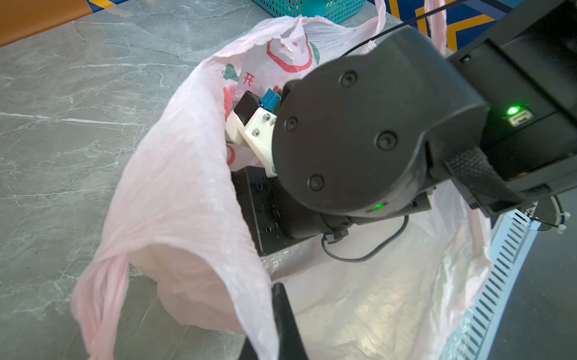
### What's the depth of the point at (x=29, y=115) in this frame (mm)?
The camera is 314 mm from the point at (x=29, y=115).

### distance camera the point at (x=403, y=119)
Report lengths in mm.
About 73 mm from the camera.

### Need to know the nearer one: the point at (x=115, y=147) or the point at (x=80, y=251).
The point at (x=80, y=251), by the look of it.

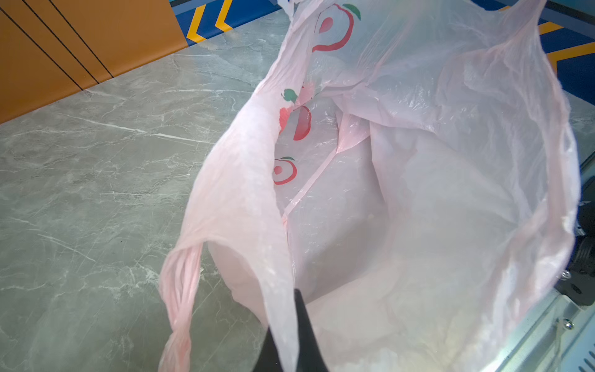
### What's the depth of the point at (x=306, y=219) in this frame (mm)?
The camera is 303 mm from the point at (x=306, y=219).

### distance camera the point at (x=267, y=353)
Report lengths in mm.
About 61 mm from the camera.

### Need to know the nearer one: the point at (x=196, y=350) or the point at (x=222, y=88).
The point at (x=196, y=350), by the look of it.

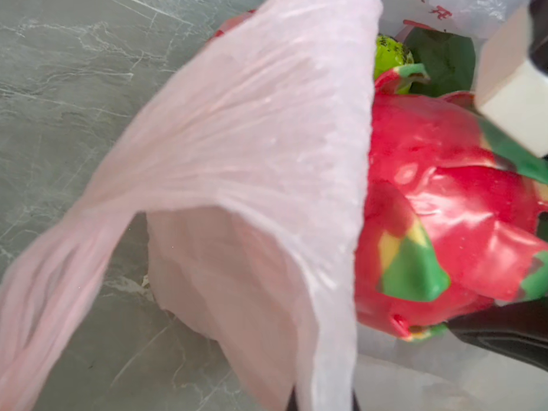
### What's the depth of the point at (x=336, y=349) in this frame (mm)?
The camera is 77 mm from the point at (x=336, y=349).

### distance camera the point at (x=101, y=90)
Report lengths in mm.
About 321 mm from the camera.

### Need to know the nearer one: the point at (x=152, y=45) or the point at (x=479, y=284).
The point at (x=479, y=284), by the look of it.

